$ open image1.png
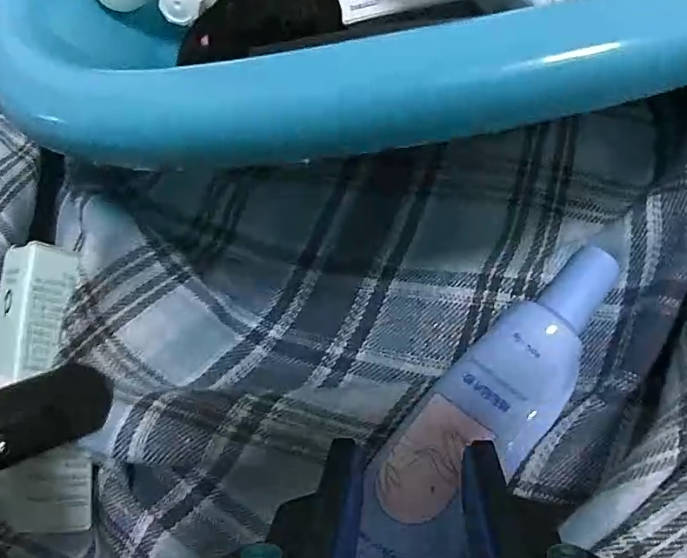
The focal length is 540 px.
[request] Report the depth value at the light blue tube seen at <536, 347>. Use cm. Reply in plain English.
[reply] The estimated depth of the light blue tube seen at <536, 347> from the camera is 11.3 centimetres.
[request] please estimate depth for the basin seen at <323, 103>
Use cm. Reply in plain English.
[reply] The camera is separated from the basin seen at <323, 103> by 8.5 centimetres.
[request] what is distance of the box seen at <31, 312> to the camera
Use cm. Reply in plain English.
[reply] The depth of the box seen at <31, 312> is 14.4 centimetres.
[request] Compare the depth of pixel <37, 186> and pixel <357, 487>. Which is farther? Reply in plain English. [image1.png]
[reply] Of the pair pixel <37, 186> and pixel <357, 487>, the one farther out is pixel <37, 186>.
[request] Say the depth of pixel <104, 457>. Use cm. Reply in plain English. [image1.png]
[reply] Along the camera's viewing axis, pixel <104, 457> is 14.6 centimetres out.
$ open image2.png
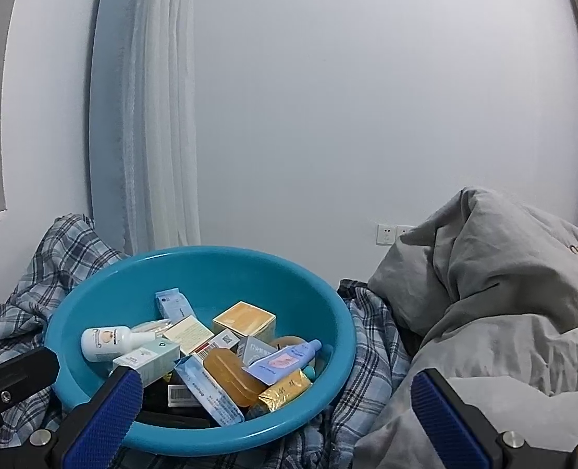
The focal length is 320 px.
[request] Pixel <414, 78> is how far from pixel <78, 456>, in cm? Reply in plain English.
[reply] The distance of pixel <78, 456> from pixel <414, 78> is about 146.7 centimetres.
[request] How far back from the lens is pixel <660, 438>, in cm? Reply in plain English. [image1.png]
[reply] The scene depth at pixel <660, 438> is 9.3 centimetres.
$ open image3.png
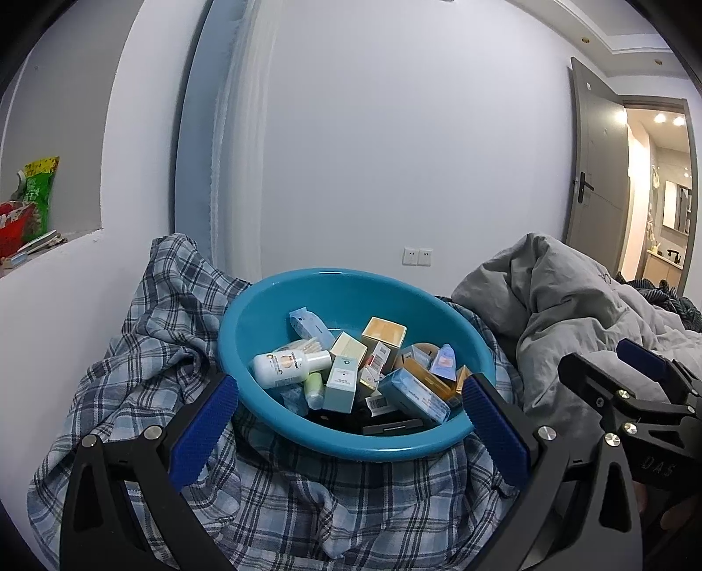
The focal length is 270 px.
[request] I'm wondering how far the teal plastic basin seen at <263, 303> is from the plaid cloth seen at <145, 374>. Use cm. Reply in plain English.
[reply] Going straight from the plaid cloth seen at <145, 374> to the teal plastic basin seen at <263, 303> covers 19.9 centimetres.
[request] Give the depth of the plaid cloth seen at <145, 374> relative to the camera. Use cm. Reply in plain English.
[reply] In this image, the depth of the plaid cloth seen at <145, 374> is roughly 20.4 centimetres.
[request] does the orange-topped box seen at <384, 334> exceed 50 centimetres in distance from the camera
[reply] no
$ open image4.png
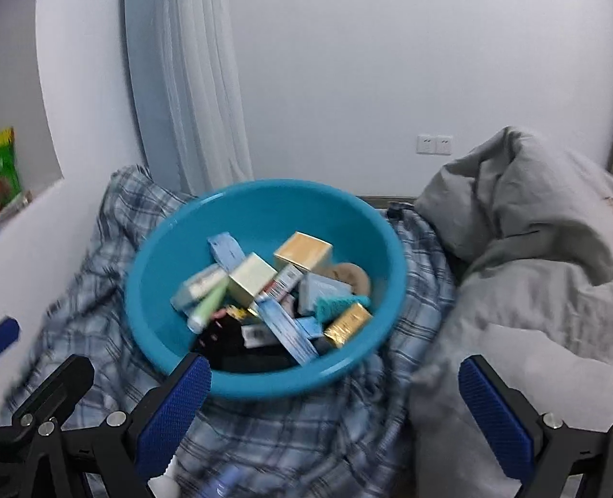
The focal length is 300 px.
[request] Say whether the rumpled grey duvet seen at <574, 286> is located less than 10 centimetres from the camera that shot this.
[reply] no
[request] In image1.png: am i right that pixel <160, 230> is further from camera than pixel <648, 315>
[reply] yes
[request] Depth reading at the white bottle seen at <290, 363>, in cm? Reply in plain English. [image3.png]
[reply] The white bottle seen at <290, 363> is at a depth of 28.1 centimetres.
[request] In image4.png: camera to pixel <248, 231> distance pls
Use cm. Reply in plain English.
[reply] Pixel <248, 231> is at a depth of 48.1 centimetres.
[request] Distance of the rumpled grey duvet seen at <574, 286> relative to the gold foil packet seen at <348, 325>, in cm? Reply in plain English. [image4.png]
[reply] The gold foil packet seen at <348, 325> and the rumpled grey duvet seen at <574, 286> sit about 22.4 centimetres from each other.
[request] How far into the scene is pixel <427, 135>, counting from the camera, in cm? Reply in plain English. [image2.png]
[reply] The distance between the lens and pixel <427, 135> is 124.5 centimetres.
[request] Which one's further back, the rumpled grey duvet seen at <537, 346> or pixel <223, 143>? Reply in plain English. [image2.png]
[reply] Checking the rumpled grey duvet seen at <537, 346> against pixel <223, 143>, the farther from the camera turns out to be pixel <223, 143>.
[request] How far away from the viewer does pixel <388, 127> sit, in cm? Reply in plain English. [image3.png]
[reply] The image puts pixel <388, 127> at a depth of 113.4 centimetres.
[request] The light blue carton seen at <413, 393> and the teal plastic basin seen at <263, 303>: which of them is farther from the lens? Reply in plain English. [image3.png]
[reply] Given the light blue carton seen at <413, 393> and the teal plastic basin seen at <263, 303>, the farther one from the lens is the teal plastic basin.
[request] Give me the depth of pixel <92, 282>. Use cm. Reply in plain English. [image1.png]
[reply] Measured from the camera, pixel <92, 282> is 15.8 centimetres away.
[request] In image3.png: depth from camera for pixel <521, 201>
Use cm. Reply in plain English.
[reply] Pixel <521, 201> lies at roughly 136.1 centimetres from the camera.
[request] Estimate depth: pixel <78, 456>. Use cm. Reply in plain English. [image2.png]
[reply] Judging by eye, pixel <78, 456> is 5.1 centimetres from the camera.
